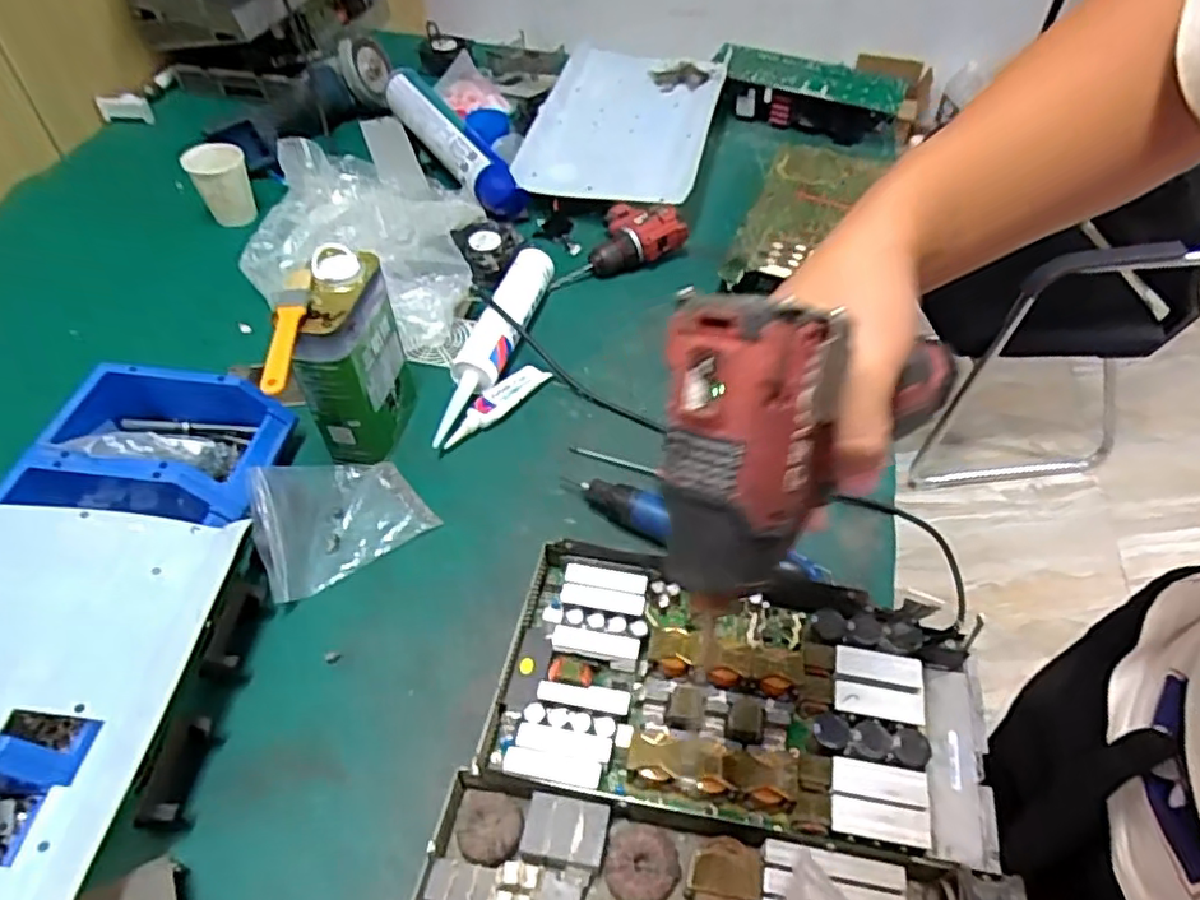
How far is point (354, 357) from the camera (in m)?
0.701
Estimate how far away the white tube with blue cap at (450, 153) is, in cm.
107.6
